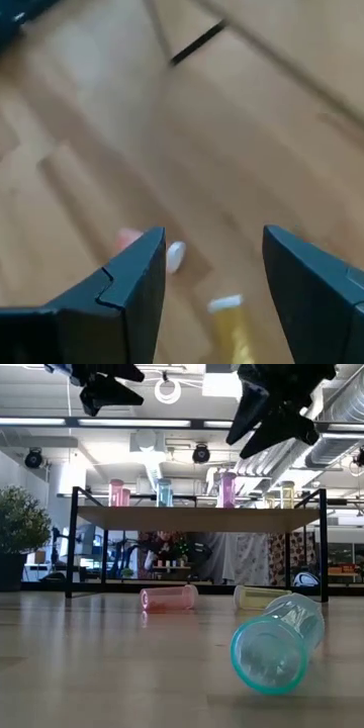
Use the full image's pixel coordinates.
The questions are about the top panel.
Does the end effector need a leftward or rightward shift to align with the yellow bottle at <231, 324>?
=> right
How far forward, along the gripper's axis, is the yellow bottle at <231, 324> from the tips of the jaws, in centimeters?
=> 12
